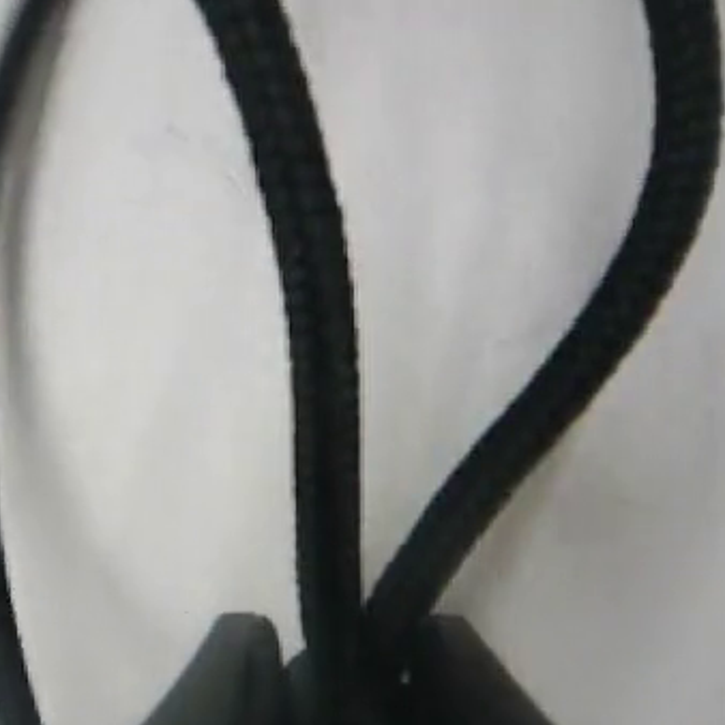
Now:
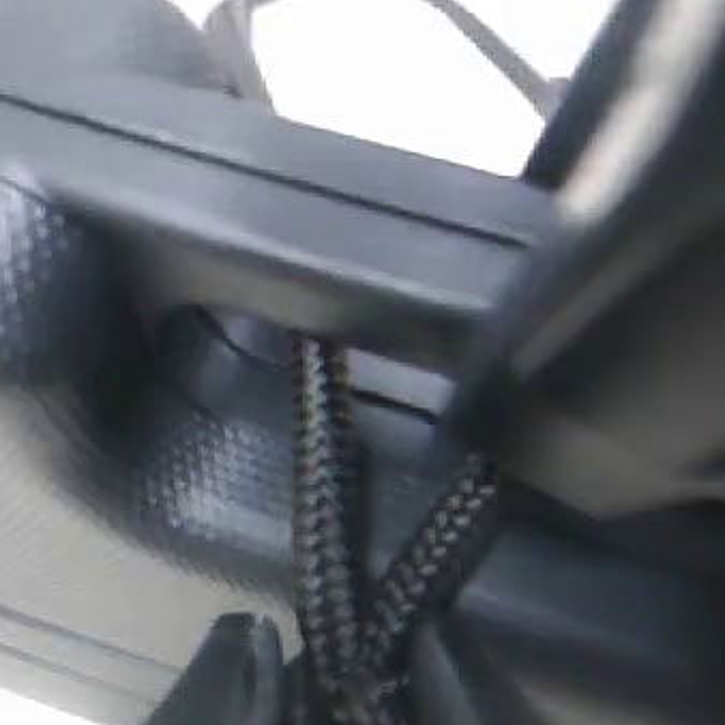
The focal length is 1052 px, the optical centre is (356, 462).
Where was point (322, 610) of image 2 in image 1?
moved
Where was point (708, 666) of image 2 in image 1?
out of view
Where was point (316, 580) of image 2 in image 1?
moved
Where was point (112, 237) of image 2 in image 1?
out of view
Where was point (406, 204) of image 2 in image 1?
out of view
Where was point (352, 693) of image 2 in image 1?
moved
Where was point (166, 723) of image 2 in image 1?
on the gripper
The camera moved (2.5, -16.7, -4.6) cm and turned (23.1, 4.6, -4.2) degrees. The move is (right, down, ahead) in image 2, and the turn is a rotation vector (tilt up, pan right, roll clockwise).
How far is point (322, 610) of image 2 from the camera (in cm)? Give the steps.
In image 1: it moved, so can't triangulate
Depth by eye ≈ 11.7 cm
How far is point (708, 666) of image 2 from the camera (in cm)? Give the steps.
In image 1: out of view, so can't triangulate
Depth by eye ≈ 11.9 cm
